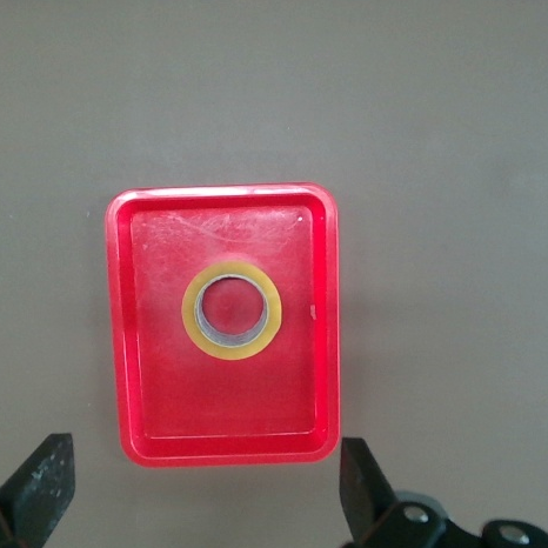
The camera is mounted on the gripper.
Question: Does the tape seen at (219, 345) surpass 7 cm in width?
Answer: Yes.

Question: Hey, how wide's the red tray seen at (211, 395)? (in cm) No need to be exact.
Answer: 27 cm.

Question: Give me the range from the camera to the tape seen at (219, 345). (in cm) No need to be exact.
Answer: 51 cm.

